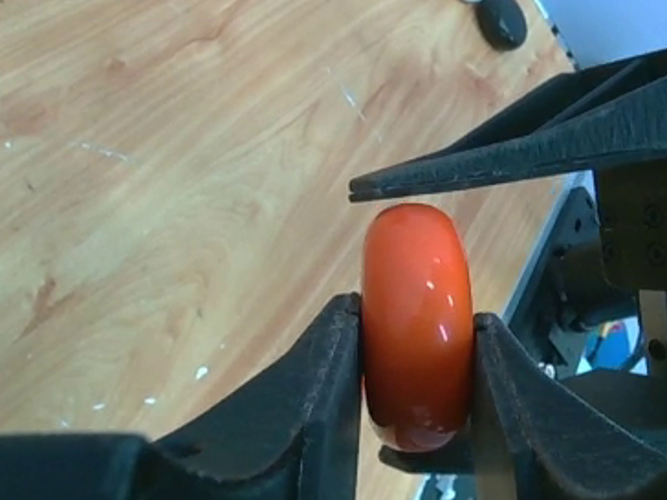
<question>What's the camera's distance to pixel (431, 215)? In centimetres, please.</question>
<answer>Roughly 14.0 centimetres.</answer>
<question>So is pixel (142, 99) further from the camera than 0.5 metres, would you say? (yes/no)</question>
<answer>No.</answer>
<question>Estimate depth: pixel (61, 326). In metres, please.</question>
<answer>Roughly 0.285 metres.</answer>
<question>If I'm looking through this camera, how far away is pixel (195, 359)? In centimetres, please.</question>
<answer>Roughly 31.9 centimetres.</answer>
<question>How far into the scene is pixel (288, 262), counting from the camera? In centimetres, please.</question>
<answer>Roughly 36.6 centimetres.</answer>
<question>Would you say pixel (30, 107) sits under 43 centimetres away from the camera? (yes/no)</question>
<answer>Yes.</answer>
